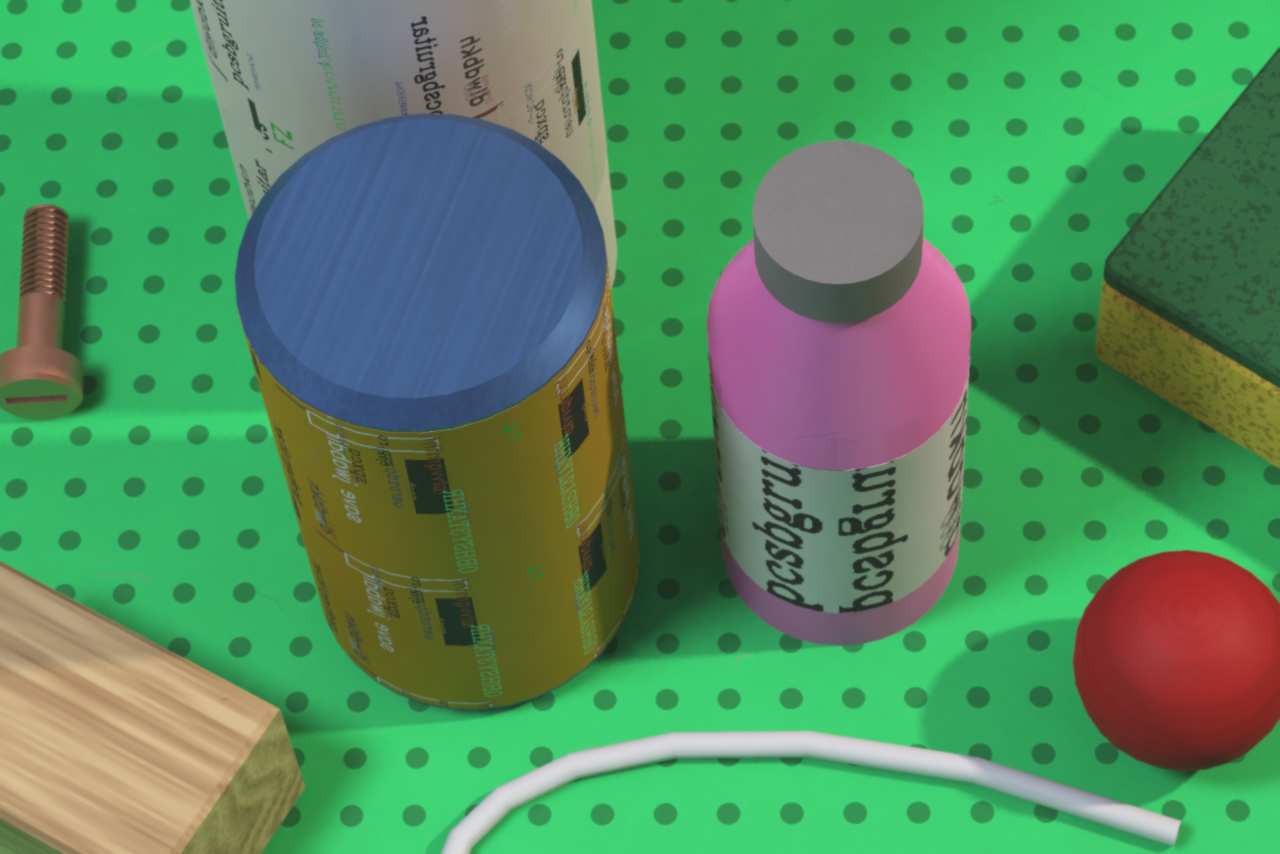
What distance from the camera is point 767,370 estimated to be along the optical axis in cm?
65.0

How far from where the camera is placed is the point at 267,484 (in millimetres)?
753

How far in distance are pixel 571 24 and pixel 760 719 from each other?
0.476 feet

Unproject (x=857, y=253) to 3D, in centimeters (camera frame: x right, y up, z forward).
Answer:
(3.8, 3.0, 62.8)

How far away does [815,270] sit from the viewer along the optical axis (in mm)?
627

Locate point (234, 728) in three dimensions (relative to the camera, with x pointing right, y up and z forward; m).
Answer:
(-0.077, -0.057, 0.682)

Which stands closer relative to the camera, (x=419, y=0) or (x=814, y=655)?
(x=419, y=0)

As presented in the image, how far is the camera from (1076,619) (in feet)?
2.389

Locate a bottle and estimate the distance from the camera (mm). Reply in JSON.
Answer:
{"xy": [839, 400], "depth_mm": 648}

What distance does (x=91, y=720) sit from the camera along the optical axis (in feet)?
2.245

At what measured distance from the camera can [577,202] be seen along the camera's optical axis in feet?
2.097

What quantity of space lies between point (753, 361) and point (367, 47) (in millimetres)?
89

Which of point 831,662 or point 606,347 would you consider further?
point 831,662

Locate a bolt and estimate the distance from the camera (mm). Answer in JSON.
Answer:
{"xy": [38, 350], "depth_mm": 750}

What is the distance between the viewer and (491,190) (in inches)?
25.20

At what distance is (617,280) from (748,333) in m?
0.126

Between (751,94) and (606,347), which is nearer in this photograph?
(606,347)

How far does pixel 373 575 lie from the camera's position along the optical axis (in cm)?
67.6

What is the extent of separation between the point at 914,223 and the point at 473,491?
92 millimetres
